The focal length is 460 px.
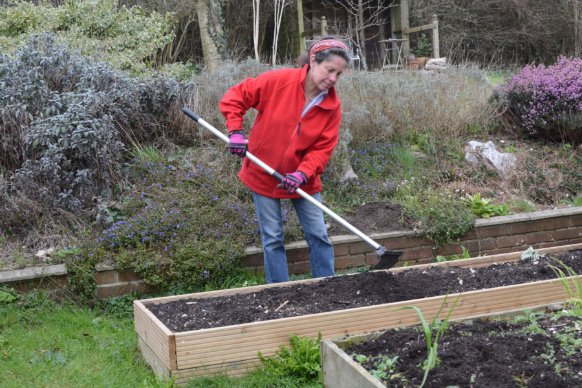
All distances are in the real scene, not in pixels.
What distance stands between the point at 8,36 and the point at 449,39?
10.8 meters

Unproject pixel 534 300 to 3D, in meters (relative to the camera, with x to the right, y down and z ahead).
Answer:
(1.38, 0.60, 2.63)

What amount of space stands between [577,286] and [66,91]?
14.7 ft

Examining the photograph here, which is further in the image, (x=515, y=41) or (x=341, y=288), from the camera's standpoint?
(x=515, y=41)

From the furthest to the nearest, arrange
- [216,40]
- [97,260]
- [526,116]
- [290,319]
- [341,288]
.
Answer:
[216,40] > [526,116] > [97,260] > [341,288] > [290,319]

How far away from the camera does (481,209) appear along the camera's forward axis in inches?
170

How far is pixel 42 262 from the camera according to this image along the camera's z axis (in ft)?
11.5

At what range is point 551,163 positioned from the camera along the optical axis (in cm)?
535

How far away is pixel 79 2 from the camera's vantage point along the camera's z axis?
7266mm

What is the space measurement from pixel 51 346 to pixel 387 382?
2200mm

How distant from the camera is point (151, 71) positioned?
588 centimetres

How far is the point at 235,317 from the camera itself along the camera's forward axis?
261 centimetres

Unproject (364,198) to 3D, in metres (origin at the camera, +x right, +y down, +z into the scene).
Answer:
(0.71, 0.05, 4.46)

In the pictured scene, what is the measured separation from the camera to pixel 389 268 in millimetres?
3357

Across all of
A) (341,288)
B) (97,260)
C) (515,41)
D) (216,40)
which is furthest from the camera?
(515,41)

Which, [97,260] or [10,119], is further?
[10,119]

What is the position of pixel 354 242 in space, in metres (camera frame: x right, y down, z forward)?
(0.53, 0.41, 3.92)

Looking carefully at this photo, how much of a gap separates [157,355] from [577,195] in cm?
469

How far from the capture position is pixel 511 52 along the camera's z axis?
14000 millimetres

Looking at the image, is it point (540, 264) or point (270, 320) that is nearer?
point (270, 320)

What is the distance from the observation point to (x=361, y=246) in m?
3.95

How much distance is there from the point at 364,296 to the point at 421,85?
410 centimetres

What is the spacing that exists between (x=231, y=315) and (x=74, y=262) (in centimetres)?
146
